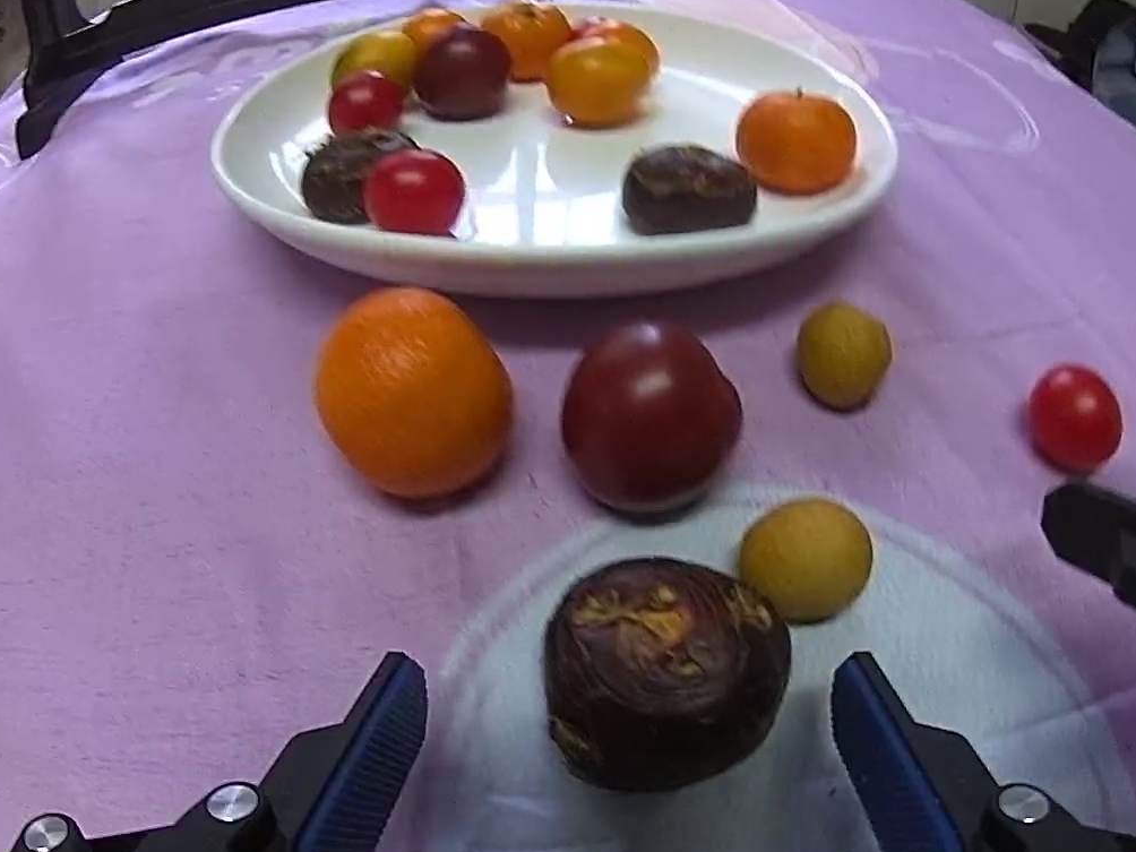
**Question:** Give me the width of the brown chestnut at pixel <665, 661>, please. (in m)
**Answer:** Best guess: 0.043 m.

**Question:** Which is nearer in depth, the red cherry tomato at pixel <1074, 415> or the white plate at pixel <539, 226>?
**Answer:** The red cherry tomato, by the look of it.

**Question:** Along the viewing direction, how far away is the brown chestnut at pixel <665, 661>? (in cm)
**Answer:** Depth: 11.2 cm.

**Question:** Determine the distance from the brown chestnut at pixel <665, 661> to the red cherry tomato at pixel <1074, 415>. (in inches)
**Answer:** Approximately 5.4 in.

